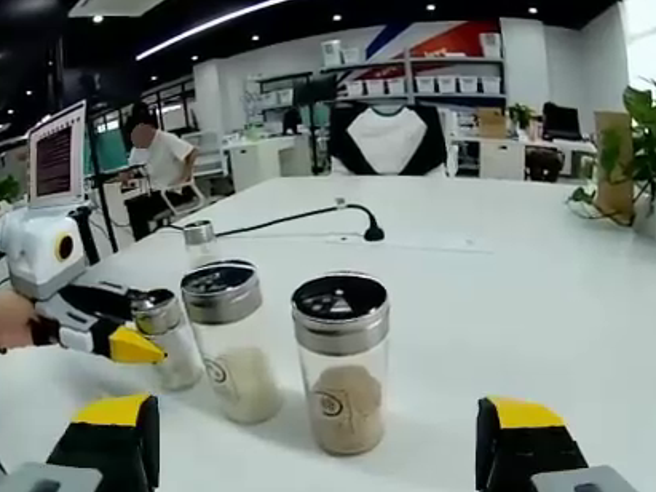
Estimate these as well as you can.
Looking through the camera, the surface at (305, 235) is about 0.63 m away.
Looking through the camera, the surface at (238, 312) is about 0.20 m away.
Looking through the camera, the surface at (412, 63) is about 4.40 m away.
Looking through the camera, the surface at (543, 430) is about 0.07 m away.
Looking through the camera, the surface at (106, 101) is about 1.57 m away.
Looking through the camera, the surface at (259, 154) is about 3.36 m away.
